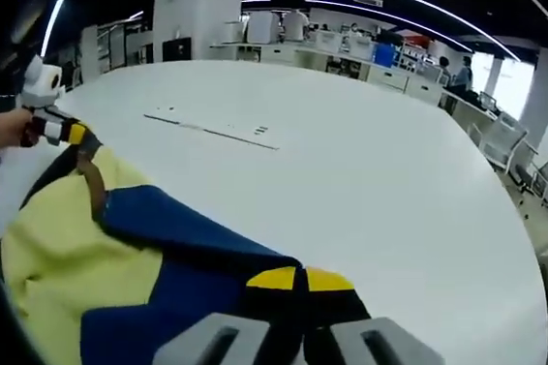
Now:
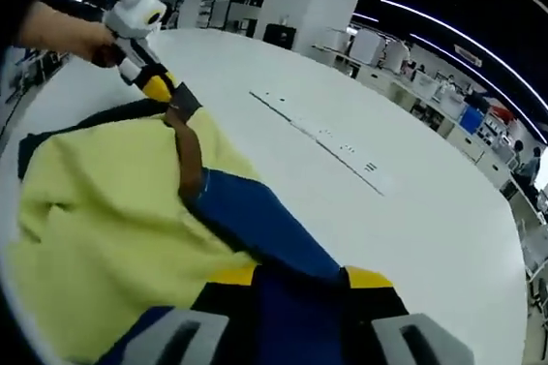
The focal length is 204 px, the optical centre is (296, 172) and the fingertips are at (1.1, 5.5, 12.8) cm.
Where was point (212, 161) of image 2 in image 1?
[113, 183]
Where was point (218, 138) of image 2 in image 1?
[117, 164]
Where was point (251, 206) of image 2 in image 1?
[145, 206]
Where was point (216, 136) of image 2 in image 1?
[115, 163]
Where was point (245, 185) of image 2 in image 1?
[138, 192]
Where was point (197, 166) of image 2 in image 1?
[101, 191]
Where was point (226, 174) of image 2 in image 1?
[122, 189]
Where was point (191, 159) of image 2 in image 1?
[95, 188]
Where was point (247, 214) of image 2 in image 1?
[144, 214]
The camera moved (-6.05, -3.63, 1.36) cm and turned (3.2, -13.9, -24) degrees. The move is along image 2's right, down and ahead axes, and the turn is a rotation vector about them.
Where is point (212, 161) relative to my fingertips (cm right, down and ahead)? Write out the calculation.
In image 1: (113, 183)
Lens distortion: too large to triangulate
Depth ≈ 17.2 cm
Right of the camera ≈ -7.5 cm
Down from the camera ≈ -1.0 cm
Offset = (right, down, depth) - fingertips = (-7.5, -1.0, 17.2) - (1.1, 5.5, 12.8) = (-8.6, -6.5, 4.4) cm
Would the fingertips close on that exact spot? no
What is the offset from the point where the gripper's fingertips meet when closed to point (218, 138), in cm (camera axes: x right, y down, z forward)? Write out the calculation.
In image 1: (117, 164)
Lens distortion: too large to triangulate
Depth ≈ 19.9 cm
Right of the camera ≈ -8.1 cm
Down from the camera ≈ -3.5 cm
Offset = (right, down, depth) - fingertips = (-8.1, -3.5, 19.9) - (1.1, 5.5, 12.8) = (-9.2, -9.0, 7.1) cm
Would the fingertips close on that exact spot? no
